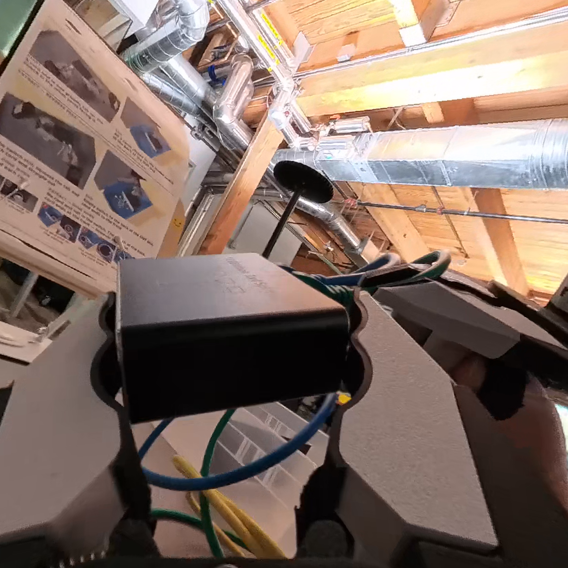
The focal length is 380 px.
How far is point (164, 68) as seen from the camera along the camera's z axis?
343.2 centimetres

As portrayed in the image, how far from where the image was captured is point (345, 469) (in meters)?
0.068

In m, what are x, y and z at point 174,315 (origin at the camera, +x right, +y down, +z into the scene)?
(-0.030, 0.009, 0.099)

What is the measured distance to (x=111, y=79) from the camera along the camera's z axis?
601 mm

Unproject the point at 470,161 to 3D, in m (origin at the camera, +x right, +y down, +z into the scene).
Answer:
(1.195, -0.780, 2.790)

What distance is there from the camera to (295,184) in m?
2.518

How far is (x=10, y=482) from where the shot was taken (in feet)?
0.193

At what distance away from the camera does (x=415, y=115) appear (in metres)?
3.883

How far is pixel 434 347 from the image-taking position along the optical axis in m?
0.191

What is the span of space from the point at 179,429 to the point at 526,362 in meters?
0.431

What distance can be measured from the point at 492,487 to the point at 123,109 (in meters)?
0.679

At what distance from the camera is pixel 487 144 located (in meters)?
2.721

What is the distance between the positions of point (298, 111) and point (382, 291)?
3.676m

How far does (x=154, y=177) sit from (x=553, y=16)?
8.427 feet

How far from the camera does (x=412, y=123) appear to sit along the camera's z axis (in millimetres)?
3963

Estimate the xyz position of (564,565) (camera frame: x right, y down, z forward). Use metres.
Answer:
(0.040, 0.042, 0.057)

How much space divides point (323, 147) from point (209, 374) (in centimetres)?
352.8
